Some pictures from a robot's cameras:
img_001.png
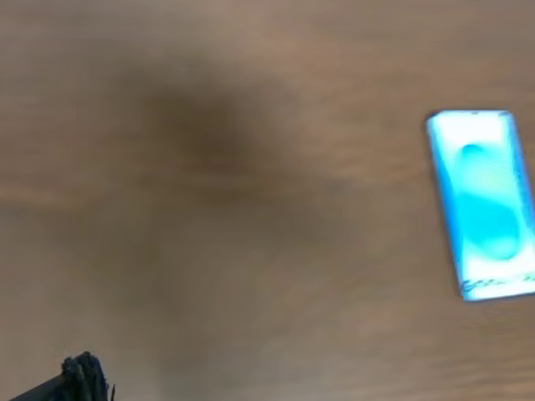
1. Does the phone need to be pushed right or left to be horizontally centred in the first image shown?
left
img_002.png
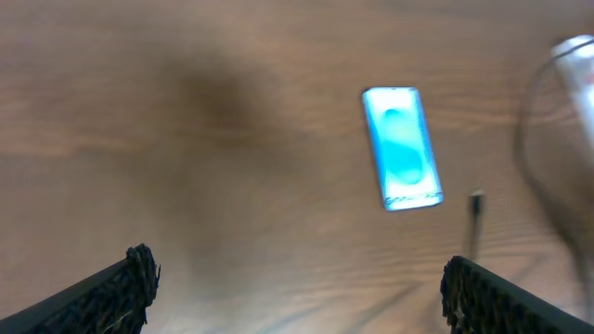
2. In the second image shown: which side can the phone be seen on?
right
